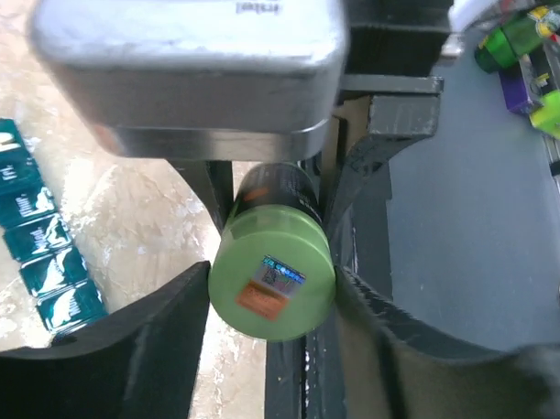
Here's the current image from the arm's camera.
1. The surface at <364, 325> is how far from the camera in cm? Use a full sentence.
The surface at <364, 325> appears at a camera distance of 8.7 centimetres.
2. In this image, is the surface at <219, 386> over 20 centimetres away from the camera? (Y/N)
Y.
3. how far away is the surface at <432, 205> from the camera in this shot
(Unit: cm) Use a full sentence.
The surface at <432, 205> has a depth from the camera of 48.1 centimetres.
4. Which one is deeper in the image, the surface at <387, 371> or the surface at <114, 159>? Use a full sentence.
Of the surface at <114, 159> and the surface at <387, 371>, the one with the larger depth is the surface at <114, 159>.
